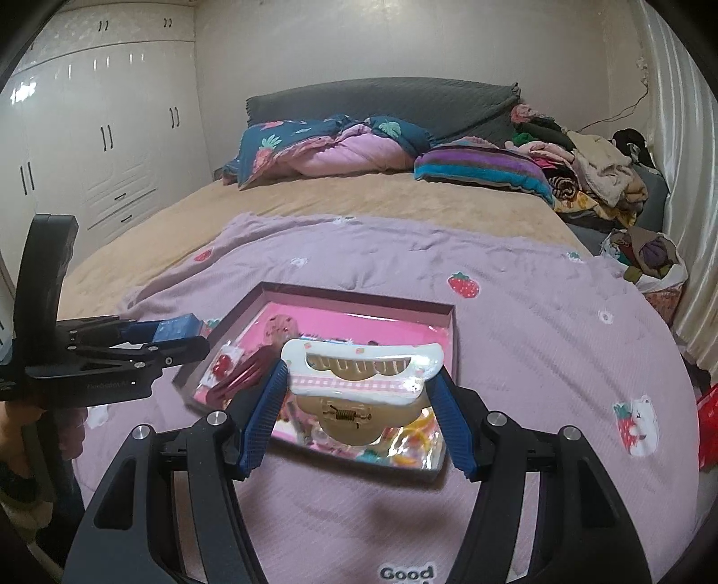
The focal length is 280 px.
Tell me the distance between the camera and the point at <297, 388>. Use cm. 10.9
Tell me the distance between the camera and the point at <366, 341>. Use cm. 36.0
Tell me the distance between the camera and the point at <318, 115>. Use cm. 177.7
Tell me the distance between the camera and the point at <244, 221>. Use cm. 73.2
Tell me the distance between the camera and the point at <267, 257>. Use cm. 55.7
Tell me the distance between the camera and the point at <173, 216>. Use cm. 105.5
